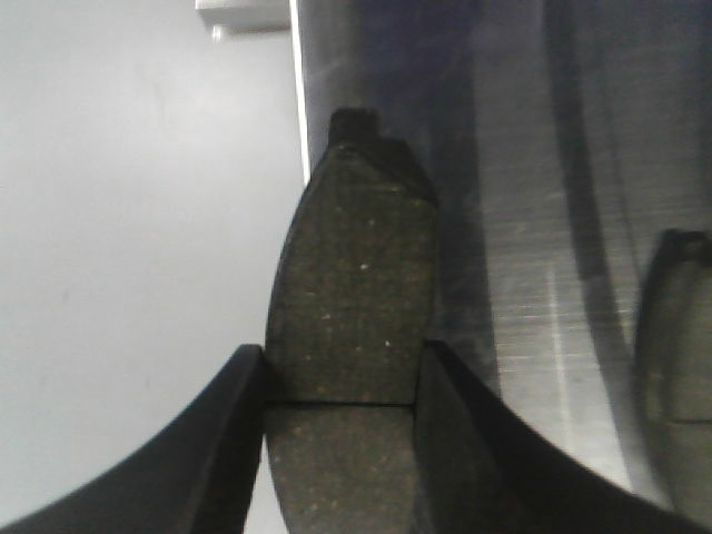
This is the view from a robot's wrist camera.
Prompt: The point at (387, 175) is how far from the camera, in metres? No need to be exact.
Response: That's 0.11 metres.

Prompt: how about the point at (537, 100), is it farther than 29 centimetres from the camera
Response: no

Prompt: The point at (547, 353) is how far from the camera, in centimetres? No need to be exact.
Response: About 20 centimetres.

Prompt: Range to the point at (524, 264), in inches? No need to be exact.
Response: Roughly 8 inches.

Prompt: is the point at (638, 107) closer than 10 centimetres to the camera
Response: no

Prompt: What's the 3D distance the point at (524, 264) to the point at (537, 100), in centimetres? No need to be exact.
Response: Roughly 6 centimetres in a straight line.

